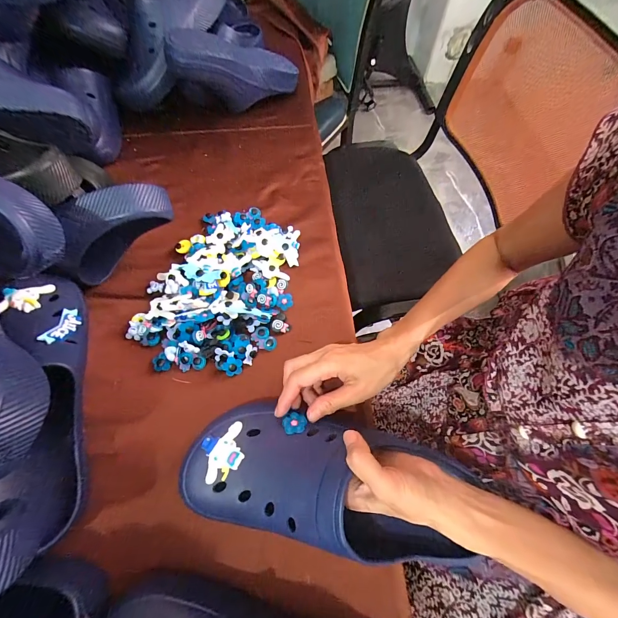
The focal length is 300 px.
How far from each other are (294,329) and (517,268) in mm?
303

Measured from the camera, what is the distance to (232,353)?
15.52 inches

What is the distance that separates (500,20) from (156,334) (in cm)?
83.6

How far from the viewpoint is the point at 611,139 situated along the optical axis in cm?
23.3

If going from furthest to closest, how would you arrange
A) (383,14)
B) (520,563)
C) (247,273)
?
(383,14)
(247,273)
(520,563)

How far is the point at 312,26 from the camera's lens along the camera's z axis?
825 mm

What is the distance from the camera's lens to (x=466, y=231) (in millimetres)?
1292

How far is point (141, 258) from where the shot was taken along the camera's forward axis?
0.489 meters

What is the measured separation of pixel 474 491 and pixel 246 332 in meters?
0.306

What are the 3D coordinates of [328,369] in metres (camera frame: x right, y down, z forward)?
(0.019, 0.061, 0.306)

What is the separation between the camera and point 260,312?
41.2 centimetres

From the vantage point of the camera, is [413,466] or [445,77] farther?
[445,77]

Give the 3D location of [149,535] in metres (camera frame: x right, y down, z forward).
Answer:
(-0.171, 0.243, 0.323)

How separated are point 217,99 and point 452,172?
1304 mm

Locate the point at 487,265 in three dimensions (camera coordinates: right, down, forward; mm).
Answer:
(227, -55, 380)

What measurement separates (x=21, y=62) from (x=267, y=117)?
1.348 ft

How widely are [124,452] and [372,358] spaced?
31.7 cm

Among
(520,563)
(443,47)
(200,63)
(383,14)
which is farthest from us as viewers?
(443,47)

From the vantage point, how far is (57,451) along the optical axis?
1.046ft

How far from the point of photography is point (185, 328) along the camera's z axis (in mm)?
401

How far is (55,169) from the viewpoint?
343mm

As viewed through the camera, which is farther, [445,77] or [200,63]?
[445,77]

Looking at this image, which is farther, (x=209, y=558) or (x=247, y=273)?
(x=247, y=273)
